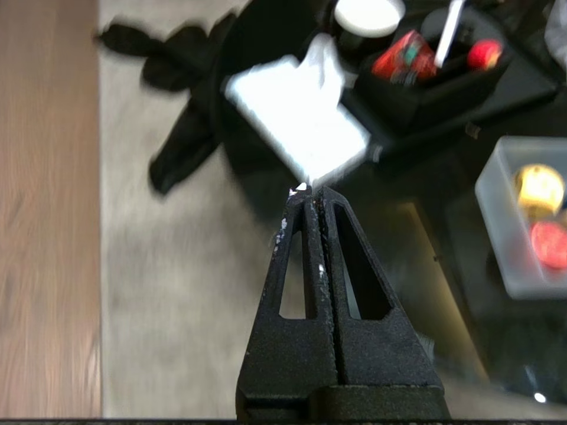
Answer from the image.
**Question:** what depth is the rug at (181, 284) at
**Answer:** 0.856 metres

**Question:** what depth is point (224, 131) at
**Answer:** 0.543 metres

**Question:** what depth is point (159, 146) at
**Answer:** 1.042 metres

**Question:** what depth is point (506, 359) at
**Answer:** 0.407 metres

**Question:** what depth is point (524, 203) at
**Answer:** 0.458 metres

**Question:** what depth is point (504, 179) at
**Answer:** 0.437 metres

